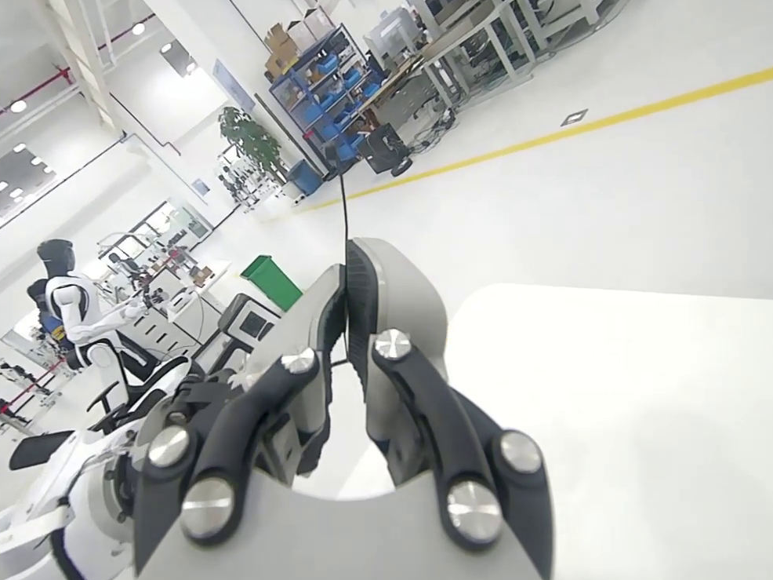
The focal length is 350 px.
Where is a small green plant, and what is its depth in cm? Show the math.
Pixel: (239, 128)
Edges: (221, 114), (284, 166)
Apparent size = √((284 - 221)² + (166 - 114)²) = 82 px
Physical size ≈ 119.6 cm
Distance = focal length · physical size / apparent size = 350 · 119.6 / 82 = 510.5 cm
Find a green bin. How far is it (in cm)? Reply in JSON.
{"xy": [263, 271], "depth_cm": 255.5}
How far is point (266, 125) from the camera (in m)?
5.100
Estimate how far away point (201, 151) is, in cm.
698.3
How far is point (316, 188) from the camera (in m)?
5.402
